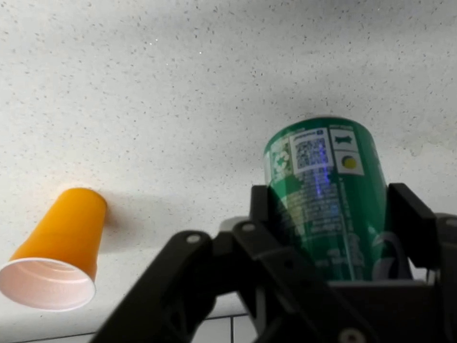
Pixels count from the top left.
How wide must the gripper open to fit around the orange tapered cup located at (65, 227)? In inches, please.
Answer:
3.2 inches or so.
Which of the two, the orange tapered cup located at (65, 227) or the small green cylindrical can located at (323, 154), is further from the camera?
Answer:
That would be the orange tapered cup.
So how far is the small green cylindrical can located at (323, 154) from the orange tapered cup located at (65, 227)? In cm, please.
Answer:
32.8 centimetres
